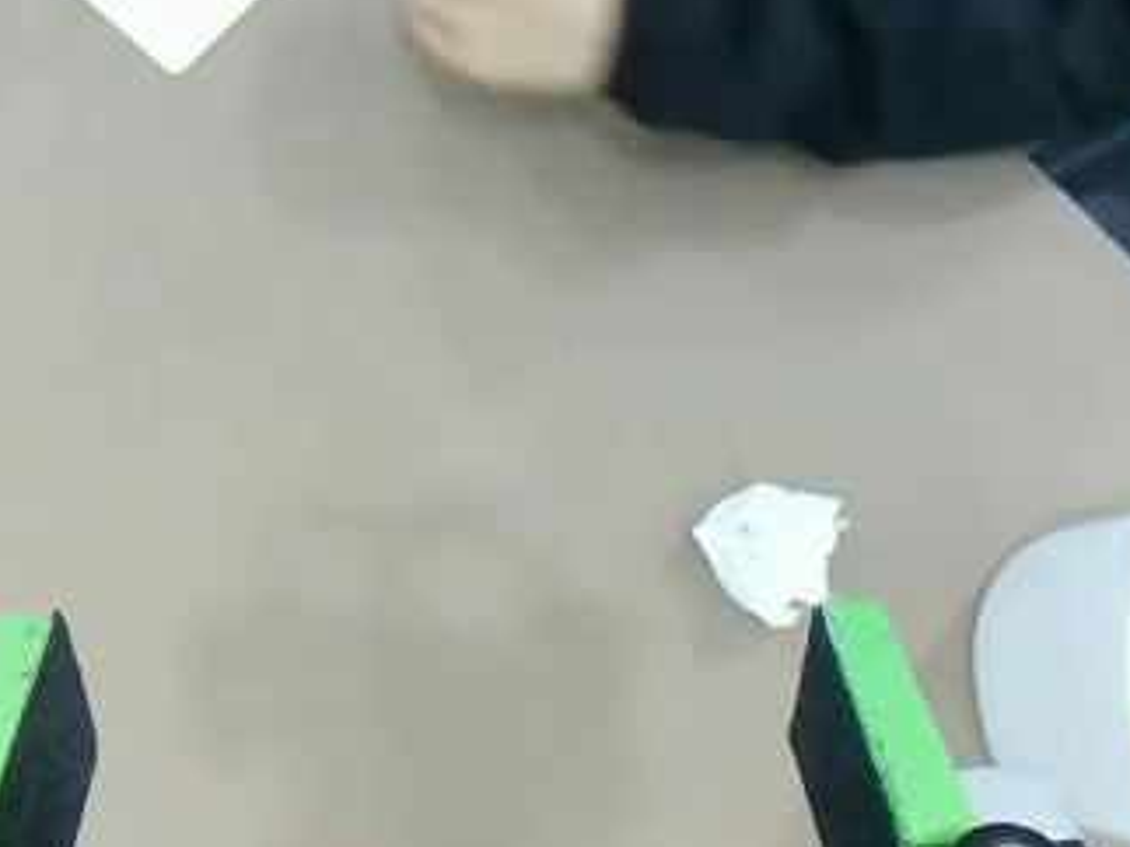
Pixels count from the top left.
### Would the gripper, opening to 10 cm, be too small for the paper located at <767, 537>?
nope

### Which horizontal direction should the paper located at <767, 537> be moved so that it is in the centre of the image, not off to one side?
left

